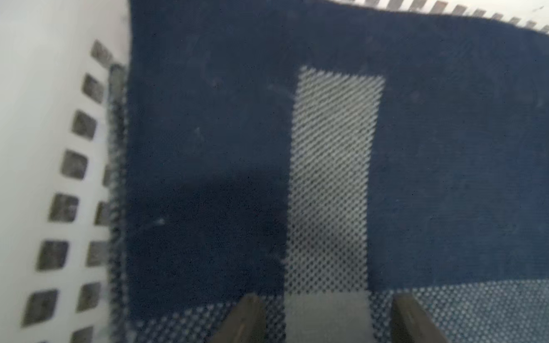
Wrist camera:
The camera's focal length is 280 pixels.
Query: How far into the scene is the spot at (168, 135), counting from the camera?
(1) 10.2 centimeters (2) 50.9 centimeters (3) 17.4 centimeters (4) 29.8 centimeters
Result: 1
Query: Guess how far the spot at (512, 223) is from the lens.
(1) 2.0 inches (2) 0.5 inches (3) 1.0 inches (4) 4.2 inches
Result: 4
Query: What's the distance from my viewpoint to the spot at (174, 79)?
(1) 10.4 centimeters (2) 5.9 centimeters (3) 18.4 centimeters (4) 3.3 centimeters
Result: 1
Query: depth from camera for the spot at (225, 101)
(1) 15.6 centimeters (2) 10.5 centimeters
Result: 2
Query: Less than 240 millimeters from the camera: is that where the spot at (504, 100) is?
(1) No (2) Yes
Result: 2
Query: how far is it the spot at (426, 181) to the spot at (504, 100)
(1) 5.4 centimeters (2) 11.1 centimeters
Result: 1
